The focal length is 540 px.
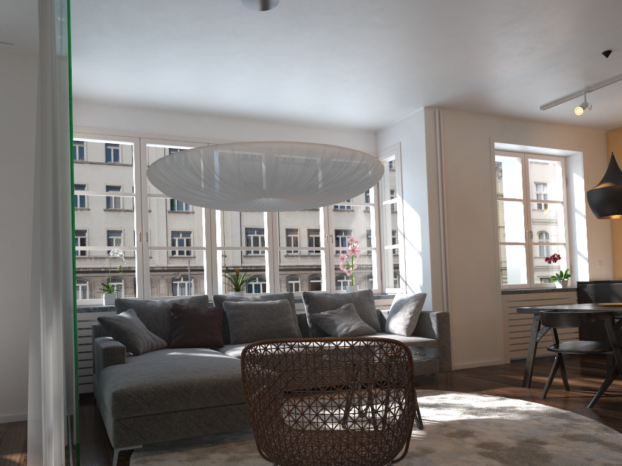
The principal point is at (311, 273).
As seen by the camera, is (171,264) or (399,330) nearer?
(399,330)

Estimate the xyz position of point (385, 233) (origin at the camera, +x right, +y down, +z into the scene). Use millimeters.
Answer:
(2652, -1407, 19141)

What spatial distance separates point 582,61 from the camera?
15.2ft

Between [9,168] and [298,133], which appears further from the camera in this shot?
[298,133]

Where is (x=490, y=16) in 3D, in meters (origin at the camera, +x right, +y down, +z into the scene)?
(1.27, -1.82, 3.81)

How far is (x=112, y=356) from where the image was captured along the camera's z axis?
3.69 metres

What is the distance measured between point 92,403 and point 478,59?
4368mm

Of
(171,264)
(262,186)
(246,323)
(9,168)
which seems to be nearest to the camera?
(262,186)

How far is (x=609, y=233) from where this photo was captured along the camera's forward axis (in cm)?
681

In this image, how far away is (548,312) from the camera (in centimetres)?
400

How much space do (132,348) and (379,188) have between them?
11.8 ft

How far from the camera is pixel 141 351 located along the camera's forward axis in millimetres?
4151

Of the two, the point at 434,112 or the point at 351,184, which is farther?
the point at 434,112

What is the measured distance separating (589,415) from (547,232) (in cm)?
4961

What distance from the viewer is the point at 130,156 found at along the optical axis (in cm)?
5838

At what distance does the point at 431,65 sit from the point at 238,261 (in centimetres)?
5201

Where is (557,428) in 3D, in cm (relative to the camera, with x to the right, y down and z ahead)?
(149, 94, 325)

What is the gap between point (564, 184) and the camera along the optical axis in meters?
6.84

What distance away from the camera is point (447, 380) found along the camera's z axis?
507cm

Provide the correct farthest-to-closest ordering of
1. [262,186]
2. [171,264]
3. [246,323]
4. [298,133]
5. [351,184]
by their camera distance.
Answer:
[171,264], [298,133], [246,323], [351,184], [262,186]

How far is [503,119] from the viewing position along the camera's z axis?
20.1 feet

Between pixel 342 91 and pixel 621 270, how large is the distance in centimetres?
426

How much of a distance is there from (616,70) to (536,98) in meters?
0.81
